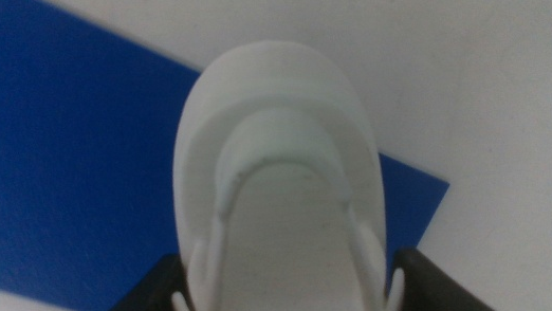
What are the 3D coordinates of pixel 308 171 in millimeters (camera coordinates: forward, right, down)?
(151, 10, 5)

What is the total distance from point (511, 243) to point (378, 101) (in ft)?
0.271

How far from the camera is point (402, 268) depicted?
0.106 metres

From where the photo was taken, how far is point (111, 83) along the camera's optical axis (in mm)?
161

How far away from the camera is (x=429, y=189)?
0.183m

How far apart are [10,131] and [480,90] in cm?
16.4

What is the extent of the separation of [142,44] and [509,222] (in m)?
0.154

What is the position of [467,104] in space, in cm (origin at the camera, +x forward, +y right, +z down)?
(17.6, 7.0, -1.9)

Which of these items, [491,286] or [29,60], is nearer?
[29,60]

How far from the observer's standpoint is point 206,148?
0.165m

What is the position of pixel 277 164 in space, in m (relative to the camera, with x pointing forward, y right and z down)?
(0.151, 0.001, 0.003)

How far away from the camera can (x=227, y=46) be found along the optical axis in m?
0.165

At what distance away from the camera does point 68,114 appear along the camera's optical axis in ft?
0.530

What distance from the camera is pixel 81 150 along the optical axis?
165mm

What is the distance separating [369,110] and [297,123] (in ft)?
0.096

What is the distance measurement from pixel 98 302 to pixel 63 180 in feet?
0.158

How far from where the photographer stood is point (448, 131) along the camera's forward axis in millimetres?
178

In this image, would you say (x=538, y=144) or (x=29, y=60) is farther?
(x=538, y=144)

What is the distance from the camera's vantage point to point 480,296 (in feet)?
0.648
